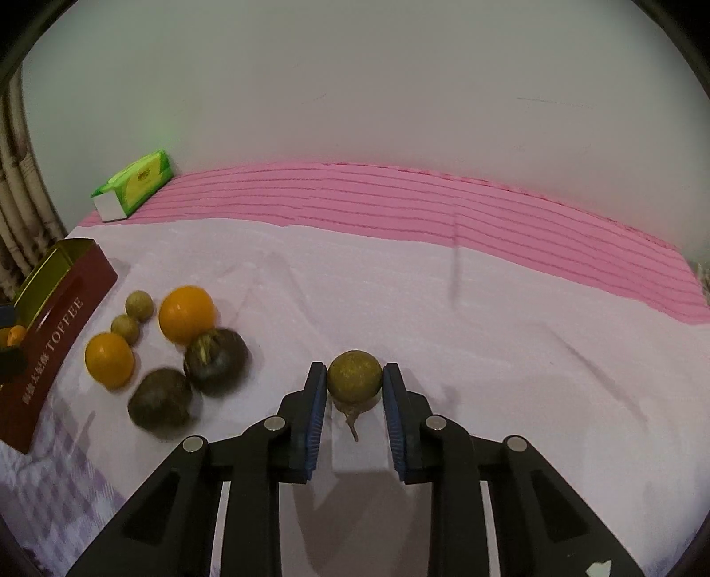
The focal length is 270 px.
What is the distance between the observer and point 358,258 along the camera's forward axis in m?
0.20

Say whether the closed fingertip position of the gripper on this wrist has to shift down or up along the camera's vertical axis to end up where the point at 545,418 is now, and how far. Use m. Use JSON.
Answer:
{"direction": "down", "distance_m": 0.027}

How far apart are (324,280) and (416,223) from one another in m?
0.10

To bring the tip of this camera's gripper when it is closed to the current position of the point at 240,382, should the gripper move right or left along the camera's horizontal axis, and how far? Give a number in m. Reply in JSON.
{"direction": "left", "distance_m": 0.063}

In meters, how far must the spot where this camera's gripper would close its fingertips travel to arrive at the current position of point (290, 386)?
0.04

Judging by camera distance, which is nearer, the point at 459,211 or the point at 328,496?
the point at 328,496

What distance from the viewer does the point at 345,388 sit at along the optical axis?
108 mm

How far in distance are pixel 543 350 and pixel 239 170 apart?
409mm

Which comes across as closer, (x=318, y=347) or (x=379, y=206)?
(x=318, y=347)

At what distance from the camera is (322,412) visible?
10.3 cm

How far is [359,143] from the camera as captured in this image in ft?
0.97

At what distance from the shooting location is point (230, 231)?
233 millimetres

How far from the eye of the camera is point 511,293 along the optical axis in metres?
0.17

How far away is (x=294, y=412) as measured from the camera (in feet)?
0.28

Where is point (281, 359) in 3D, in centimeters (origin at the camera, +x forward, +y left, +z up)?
(14.6, 4.0, -3.3)

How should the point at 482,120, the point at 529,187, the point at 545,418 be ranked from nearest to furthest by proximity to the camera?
the point at 545,418 → the point at 482,120 → the point at 529,187

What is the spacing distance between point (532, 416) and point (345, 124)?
1.109 feet

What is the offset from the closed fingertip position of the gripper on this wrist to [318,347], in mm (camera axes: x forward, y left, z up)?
(22, 21, 10)

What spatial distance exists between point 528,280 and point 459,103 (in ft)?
0.69

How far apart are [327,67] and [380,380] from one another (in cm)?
32.6

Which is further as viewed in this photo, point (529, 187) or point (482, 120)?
point (529, 187)

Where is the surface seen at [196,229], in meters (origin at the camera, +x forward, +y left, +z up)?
(0.243, 0.162, 0.074)

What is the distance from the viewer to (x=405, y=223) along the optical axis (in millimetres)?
229

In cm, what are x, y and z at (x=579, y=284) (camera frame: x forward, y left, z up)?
(17.6, -19.5, 1.4)

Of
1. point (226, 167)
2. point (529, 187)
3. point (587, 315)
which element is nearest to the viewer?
point (587, 315)

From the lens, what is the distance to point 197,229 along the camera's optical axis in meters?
0.24

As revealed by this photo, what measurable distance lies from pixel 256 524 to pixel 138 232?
14.24 inches
